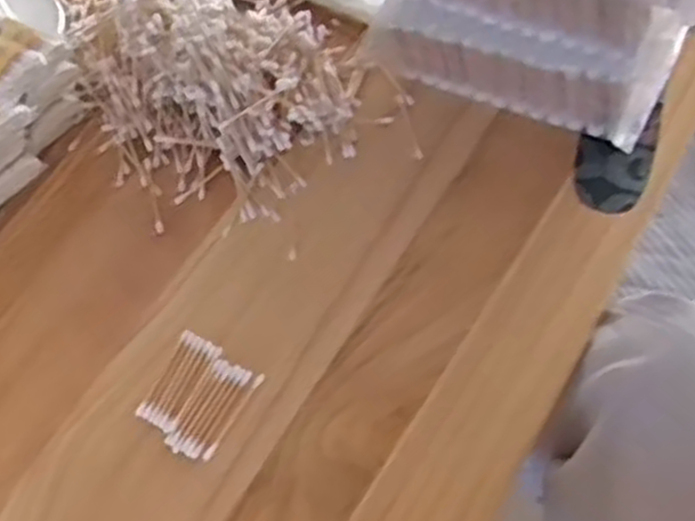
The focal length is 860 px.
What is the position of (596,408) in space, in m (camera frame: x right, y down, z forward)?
(0.164, 0.098, 0.575)

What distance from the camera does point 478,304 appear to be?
0.63 meters

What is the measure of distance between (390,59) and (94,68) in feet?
0.83

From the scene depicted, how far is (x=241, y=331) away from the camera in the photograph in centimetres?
63.2

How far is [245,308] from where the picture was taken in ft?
2.10

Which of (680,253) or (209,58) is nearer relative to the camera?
(209,58)

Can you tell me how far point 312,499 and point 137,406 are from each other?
0.14 meters

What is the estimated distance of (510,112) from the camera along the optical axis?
717 mm

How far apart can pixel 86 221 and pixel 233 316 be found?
15.0 centimetres

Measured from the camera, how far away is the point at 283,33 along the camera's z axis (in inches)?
27.84

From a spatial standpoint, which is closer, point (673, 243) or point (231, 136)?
point (231, 136)

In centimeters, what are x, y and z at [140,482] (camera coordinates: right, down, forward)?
(-13.9, 15.0, 57.7)

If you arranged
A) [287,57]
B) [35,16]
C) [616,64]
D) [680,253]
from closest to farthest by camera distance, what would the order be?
[616,64] < [287,57] < [35,16] < [680,253]

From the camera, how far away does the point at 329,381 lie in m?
0.61

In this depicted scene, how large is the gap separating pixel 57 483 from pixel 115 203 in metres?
0.23

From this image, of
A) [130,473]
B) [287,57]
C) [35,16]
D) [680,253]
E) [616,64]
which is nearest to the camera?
[130,473]

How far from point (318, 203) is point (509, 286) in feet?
0.54

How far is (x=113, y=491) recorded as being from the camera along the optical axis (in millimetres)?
574

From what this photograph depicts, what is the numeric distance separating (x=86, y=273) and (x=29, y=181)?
10.2 centimetres

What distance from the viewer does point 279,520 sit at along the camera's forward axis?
0.56 metres

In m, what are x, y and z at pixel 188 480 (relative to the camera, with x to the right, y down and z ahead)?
(-0.107, 0.149, 0.578)

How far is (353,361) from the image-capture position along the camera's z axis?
0.62 metres

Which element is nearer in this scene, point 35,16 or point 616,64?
point 616,64
